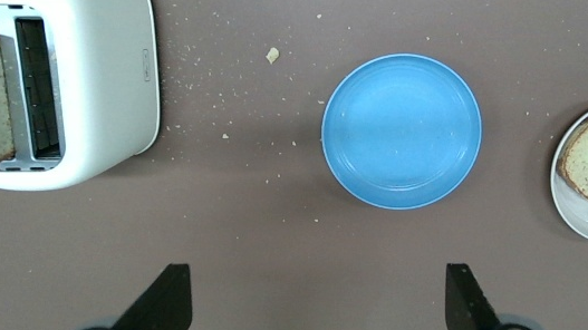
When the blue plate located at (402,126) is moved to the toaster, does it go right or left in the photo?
left
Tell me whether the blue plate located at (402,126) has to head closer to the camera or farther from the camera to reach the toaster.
closer
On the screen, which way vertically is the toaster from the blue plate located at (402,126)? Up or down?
up
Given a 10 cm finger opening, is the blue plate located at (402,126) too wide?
yes
